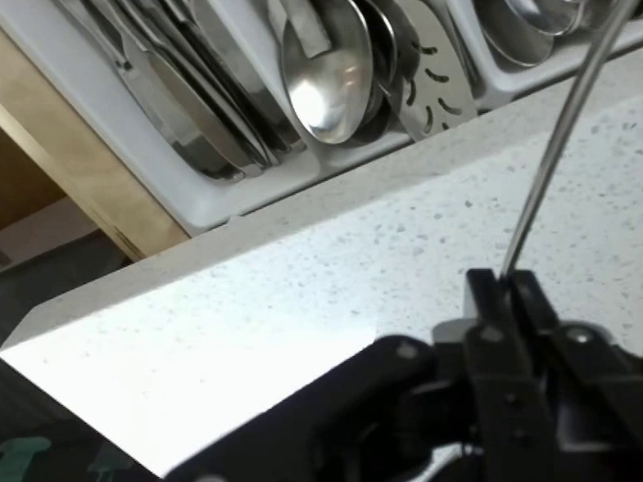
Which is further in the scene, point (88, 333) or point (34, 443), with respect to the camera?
point (34, 443)

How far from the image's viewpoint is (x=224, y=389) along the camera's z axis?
0.37m

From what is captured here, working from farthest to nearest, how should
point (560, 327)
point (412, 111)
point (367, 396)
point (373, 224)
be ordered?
1. point (412, 111)
2. point (373, 224)
3. point (560, 327)
4. point (367, 396)

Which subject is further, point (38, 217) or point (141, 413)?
point (38, 217)

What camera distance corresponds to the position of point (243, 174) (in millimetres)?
457

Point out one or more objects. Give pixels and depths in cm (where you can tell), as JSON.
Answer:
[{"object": "large spoon", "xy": [326, 94], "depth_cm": 36.2}, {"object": "slotted server", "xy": [436, 69], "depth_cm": 34.4}, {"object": "white cutlery tray", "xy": [97, 102], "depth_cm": 41.2}, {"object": "metal fork", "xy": [565, 122]}]

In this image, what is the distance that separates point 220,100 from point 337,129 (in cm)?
10.0

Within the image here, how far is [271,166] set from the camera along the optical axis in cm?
44.6

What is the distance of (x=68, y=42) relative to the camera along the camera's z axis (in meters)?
0.41

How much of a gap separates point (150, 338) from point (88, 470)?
914 millimetres

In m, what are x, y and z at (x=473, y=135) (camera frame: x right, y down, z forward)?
(0.066, -0.046, 0.255)

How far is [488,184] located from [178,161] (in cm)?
27.4

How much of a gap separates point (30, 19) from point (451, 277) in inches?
11.93

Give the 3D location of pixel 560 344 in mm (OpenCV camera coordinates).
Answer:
(49, 21, 120)

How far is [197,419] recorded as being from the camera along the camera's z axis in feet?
1.32

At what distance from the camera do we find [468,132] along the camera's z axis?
0.855 ft

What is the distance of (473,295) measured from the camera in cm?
14.8

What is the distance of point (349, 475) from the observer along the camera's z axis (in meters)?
0.10
